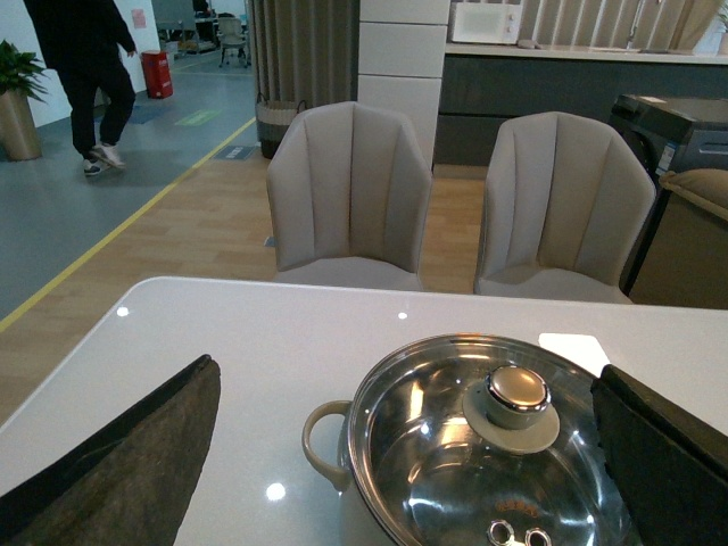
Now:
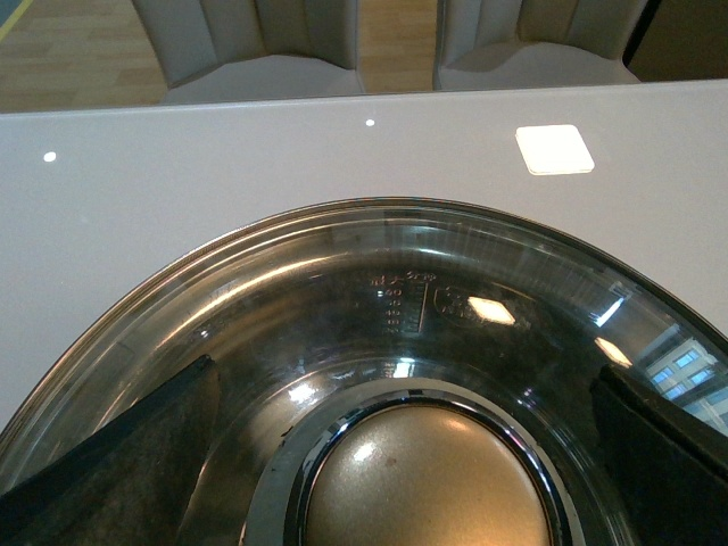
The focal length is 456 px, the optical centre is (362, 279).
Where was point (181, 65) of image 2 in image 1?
[291, 257]
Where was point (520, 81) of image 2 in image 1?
[540, 294]
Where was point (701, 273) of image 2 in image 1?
hidden
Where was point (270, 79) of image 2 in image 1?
[353, 273]
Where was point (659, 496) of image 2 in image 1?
on the gripper
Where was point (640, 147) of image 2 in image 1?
[616, 340]
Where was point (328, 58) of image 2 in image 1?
[396, 263]
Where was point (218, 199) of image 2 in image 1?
[360, 342]
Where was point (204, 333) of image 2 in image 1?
[414, 377]
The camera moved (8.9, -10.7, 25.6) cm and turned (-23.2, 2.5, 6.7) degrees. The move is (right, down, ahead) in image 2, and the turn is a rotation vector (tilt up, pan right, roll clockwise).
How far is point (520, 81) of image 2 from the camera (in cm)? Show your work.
Match in image 1: (540, 294)
Lens distortion: small
With the camera's turn undone = (540, 294) rotated by (23.2, -2.5, -6.7) degrees = (520, 81)
Shift in x = 520 - 520 = 0 px, too small to triangulate
Depth: about 101.9 cm
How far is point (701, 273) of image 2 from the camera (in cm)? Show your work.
Match in image 1: hidden, so can't triangulate
Depth: about 33.8 cm
